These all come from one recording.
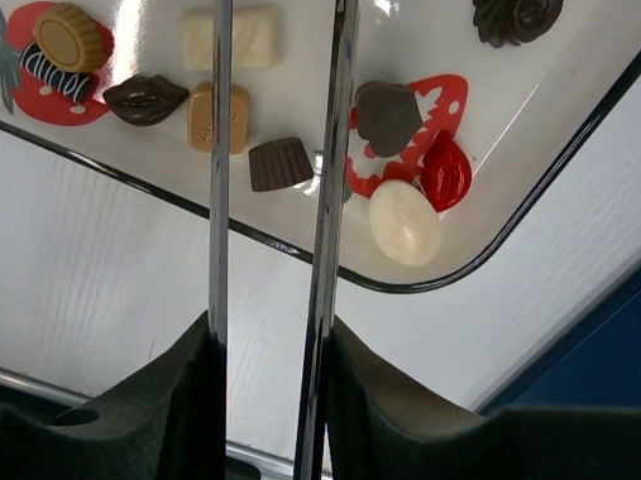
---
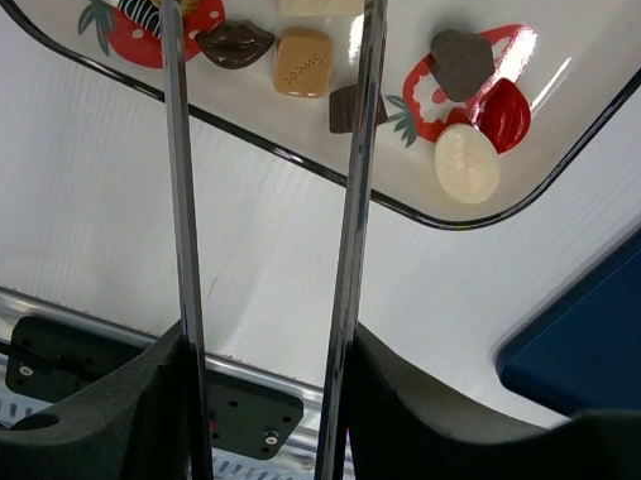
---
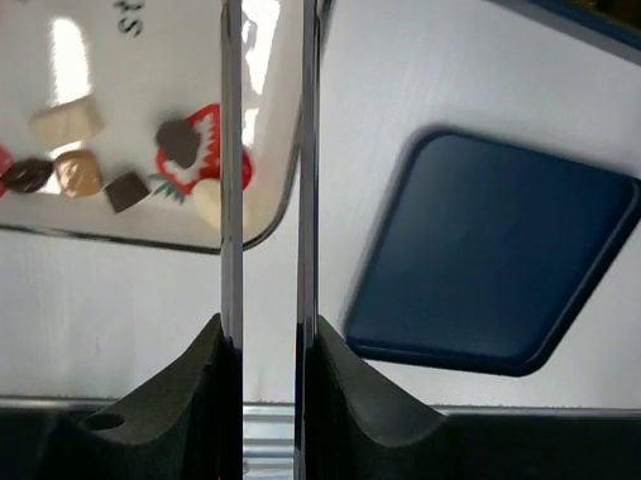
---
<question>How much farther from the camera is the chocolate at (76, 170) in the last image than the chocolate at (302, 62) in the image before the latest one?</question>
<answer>8 cm</answer>
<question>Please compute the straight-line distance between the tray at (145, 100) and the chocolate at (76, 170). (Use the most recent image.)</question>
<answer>Approximately 6 cm</answer>
